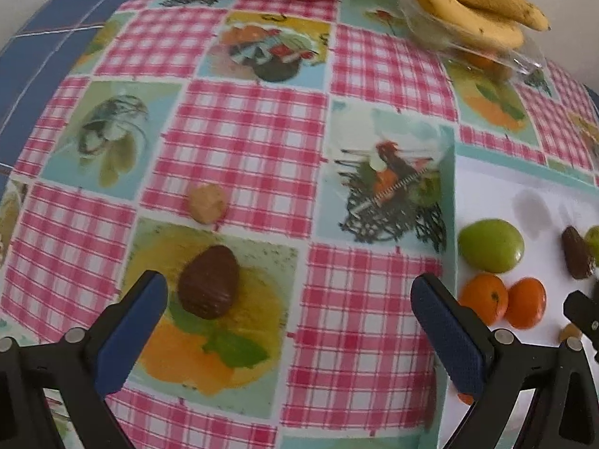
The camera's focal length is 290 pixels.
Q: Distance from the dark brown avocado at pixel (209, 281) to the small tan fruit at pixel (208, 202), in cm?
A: 5.0
